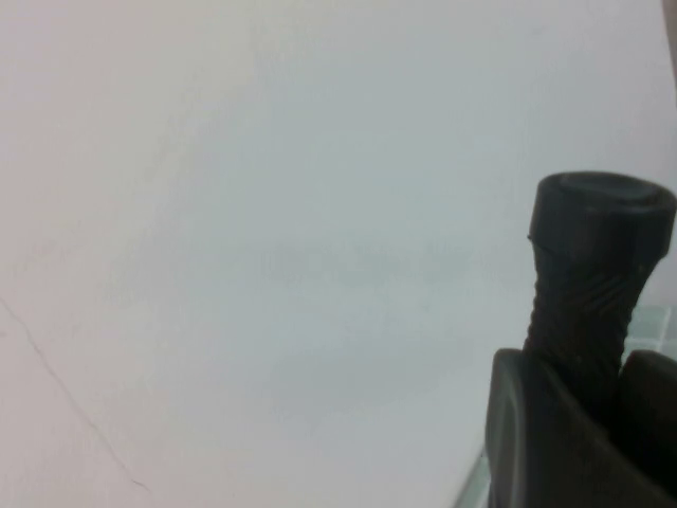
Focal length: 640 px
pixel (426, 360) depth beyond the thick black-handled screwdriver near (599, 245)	0.32 metres
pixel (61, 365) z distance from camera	0.28 metres
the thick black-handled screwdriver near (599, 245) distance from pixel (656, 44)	0.39 metres
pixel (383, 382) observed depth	0.39 metres
